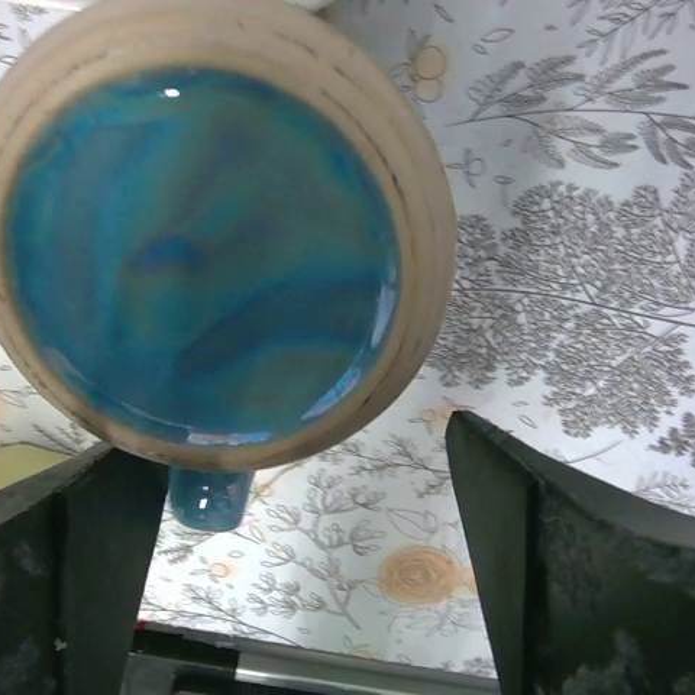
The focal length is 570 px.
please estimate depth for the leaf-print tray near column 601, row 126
About 18.6 centimetres.
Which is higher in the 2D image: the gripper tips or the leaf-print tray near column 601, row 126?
In the 2D image, the leaf-print tray near column 601, row 126 appears higher than the gripper tips.
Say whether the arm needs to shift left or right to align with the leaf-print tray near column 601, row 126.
Right, no doubt.
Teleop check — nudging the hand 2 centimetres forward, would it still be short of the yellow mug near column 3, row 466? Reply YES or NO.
YES.
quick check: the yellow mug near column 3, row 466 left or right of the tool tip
The answer is left.
